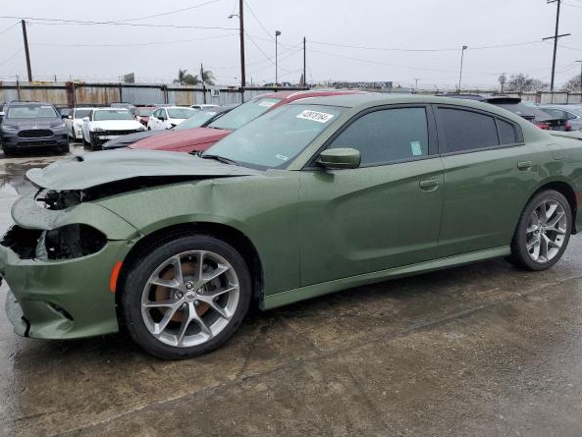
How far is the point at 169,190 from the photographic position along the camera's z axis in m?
2.92

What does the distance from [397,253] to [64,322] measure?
220 centimetres

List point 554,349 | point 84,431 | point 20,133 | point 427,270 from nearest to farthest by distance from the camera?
point 84,431 < point 554,349 < point 427,270 < point 20,133

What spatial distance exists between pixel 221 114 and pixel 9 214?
365 centimetres

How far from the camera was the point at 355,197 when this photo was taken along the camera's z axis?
341 centimetres

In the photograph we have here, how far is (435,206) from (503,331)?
0.98 metres

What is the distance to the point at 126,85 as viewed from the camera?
30709 mm

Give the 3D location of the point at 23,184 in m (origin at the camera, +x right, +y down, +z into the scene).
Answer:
(-5.12, -0.66, 9.90)

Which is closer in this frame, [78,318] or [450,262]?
[78,318]

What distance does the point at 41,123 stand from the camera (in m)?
15.1

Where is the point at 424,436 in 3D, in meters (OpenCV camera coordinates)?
(0.62, 1.02, 2.38)

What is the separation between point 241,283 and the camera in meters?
3.12

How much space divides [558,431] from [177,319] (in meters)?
2.10

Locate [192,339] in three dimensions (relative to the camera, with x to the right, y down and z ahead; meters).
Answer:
(-0.58, 0.72, 3.06)

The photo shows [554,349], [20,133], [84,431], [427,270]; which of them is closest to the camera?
[84,431]

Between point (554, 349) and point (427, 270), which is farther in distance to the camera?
point (427, 270)

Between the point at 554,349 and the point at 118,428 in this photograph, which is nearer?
the point at 118,428

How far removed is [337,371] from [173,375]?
3.03 feet

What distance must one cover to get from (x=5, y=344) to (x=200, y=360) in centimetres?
129

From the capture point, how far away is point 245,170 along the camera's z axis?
3360 millimetres

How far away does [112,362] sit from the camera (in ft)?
9.93

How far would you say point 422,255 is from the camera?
381cm

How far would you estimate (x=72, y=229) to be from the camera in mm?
2831
